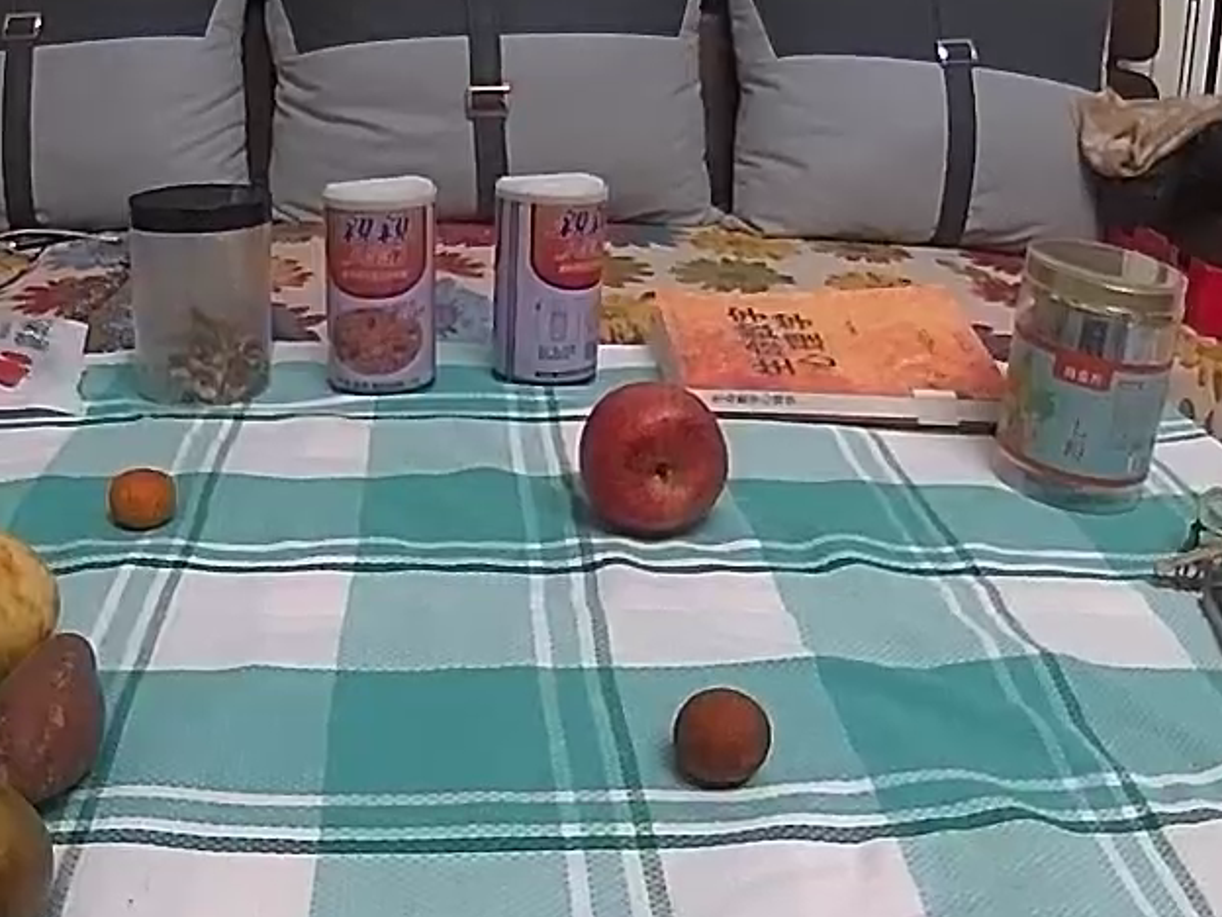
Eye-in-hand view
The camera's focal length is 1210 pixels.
**To put the small orange at (141, 500) on the opposite side of the red apple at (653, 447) in the camera's view, should it be moved right or left?
a) left b) right**
b

**True or false: from the camera, it is false that the red apple is right of the small orange at (141, 500)?
a) true b) false**
b

